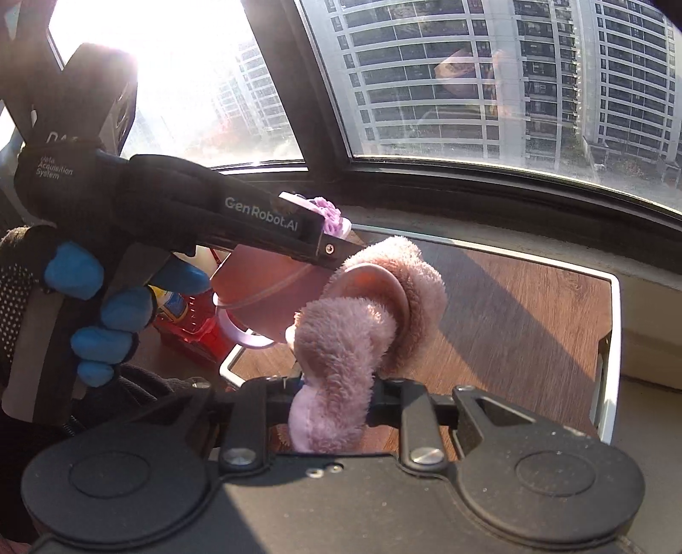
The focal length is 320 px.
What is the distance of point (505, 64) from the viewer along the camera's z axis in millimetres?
291

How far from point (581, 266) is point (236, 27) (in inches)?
25.03

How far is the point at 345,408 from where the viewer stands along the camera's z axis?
0.089 meters

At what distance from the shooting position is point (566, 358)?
0.742 ft

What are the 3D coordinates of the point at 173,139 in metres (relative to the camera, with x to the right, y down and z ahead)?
(-0.449, -0.415, 0.719)

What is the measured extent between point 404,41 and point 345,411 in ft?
1.506

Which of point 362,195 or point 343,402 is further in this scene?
point 362,195

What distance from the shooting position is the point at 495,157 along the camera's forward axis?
40.5 cm

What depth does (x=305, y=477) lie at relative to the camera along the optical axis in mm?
52

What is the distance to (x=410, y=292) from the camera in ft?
0.367

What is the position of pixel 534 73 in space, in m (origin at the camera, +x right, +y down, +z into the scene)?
(0.254, -0.280, 0.276)

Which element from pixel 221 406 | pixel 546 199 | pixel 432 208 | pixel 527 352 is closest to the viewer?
pixel 221 406

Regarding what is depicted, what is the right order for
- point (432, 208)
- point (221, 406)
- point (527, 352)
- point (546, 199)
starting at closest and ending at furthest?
point (221, 406) → point (527, 352) → point (546, 199) → point (432, 208)

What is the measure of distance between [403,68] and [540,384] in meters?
0.432

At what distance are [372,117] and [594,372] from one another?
0.467 metres

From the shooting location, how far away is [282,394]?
9.6 cm

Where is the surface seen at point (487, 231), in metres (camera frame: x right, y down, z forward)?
(0.212, -0.083, 0.407)

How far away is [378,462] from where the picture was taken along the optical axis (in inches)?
2.21

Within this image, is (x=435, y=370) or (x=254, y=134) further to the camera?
(x=254, y=134)

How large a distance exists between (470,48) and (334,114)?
0.246m

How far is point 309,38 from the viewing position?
36.6cm

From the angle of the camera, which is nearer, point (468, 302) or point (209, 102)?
point (468, 302)

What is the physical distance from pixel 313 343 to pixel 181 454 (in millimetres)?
52
